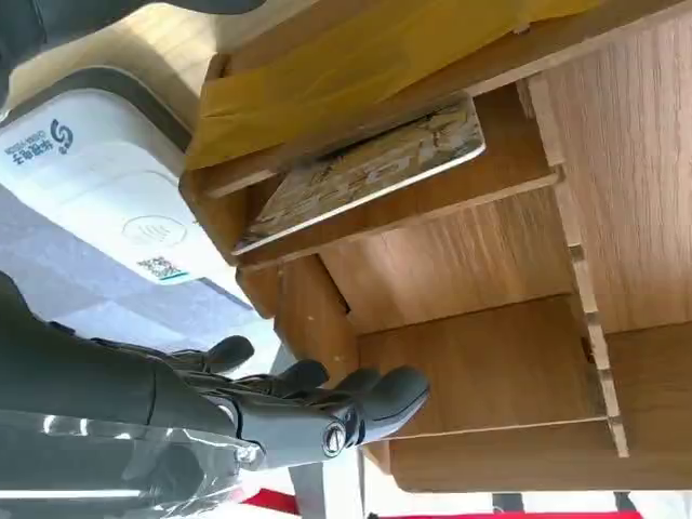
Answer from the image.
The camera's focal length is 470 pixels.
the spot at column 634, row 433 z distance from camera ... 19 centimeters
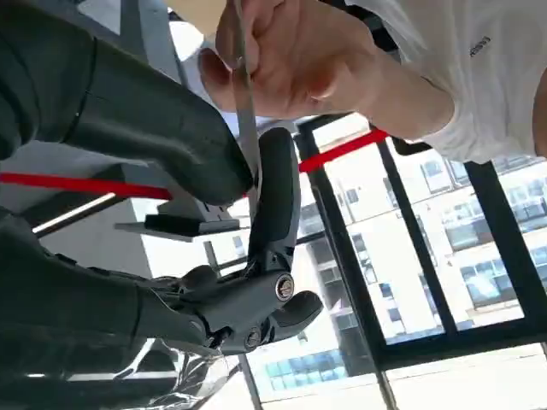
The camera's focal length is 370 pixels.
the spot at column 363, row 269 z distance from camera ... 321 centimeters
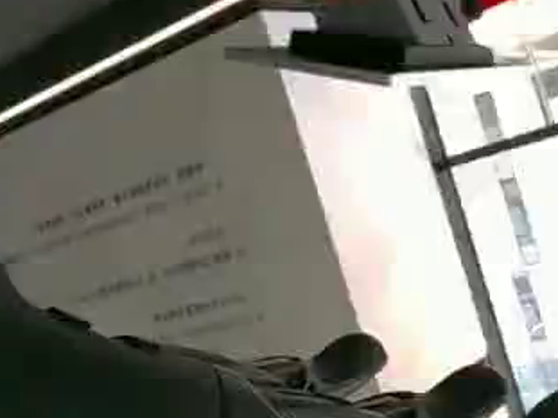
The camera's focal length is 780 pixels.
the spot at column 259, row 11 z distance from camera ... 323 centimeters
